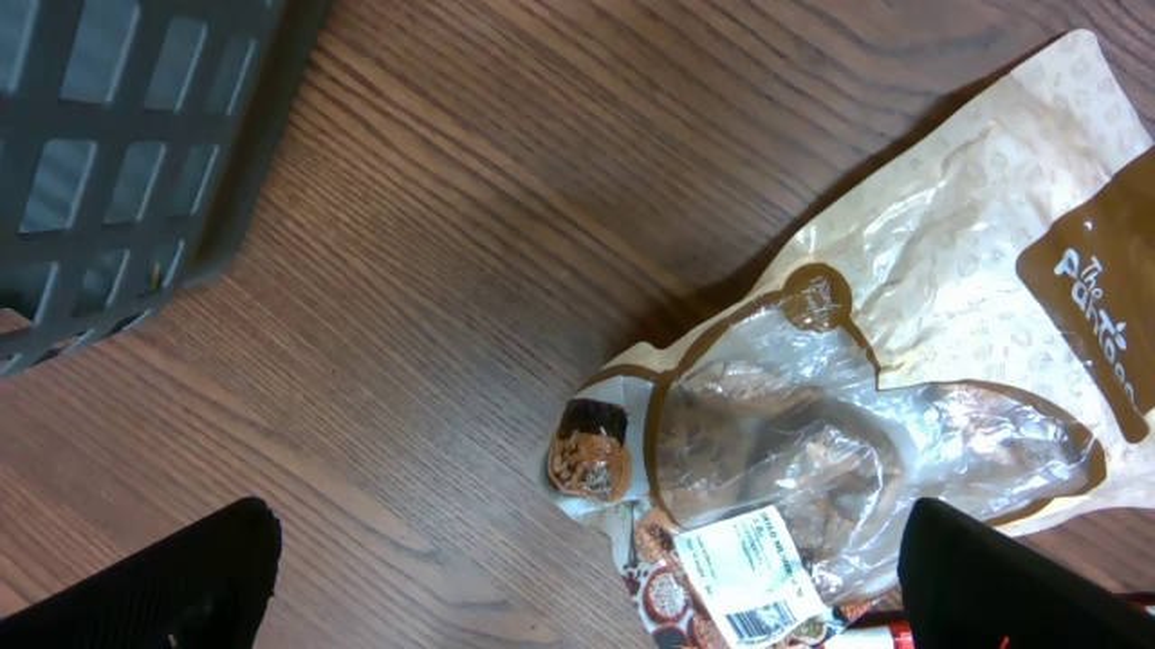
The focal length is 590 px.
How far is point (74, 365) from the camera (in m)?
0.284
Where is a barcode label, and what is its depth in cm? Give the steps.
Position in the image: (748, 575)
Edges: (704, 601), (796, 555)
Size in the image = sqrt((796 - 704)**2 + (601 - 555)**2) = 103 px
Actual size ~ 3.7 cm
Distance = focal length * actual size / size in the image = 590 * 3.7 / 103 = 21.2 cm
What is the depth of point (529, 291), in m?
0.230
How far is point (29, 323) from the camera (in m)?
0.159
